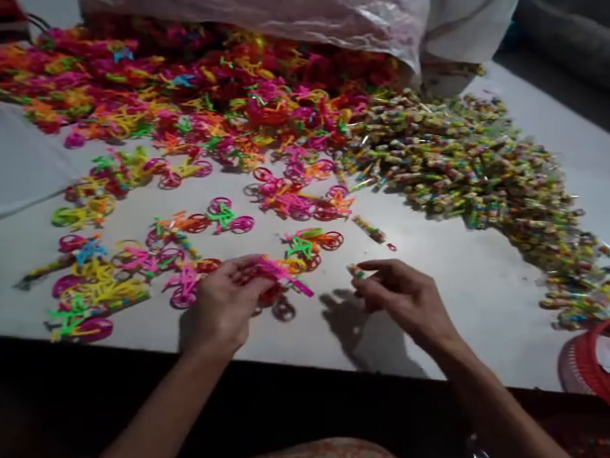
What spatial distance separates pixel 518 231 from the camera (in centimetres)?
46.1

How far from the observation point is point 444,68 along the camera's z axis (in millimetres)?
693

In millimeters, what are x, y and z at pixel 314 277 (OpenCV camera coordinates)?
(13, 80, 407)

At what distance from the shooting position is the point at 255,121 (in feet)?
1.718

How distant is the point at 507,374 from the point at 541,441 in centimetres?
11.9

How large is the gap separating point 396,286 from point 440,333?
6.6cm

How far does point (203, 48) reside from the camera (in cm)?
54.6

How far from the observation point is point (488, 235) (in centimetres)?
46.1

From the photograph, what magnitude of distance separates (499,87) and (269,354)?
2.716ft

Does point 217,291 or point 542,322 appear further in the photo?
point 542,322

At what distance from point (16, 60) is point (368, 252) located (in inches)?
29.74

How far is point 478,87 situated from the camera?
2.198ft

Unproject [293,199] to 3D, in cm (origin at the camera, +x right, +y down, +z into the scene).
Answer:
(-1.5, -5.5, 44.2)

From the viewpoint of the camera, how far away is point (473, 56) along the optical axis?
57.4 centimetres

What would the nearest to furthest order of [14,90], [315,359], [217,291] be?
[217,291] < [315,359] < [14,90]

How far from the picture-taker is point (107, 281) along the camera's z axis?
38.8cm

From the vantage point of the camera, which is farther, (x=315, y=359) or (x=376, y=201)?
(x=376, y=201)

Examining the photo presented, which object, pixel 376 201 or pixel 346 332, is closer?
pixel 346 332

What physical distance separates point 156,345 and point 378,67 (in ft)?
2.168

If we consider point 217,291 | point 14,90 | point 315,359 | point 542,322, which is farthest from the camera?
point 14,90

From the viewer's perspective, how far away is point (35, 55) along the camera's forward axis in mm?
607

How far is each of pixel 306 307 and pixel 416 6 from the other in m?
0.593

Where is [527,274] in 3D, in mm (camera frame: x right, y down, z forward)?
(309, 84, 434)
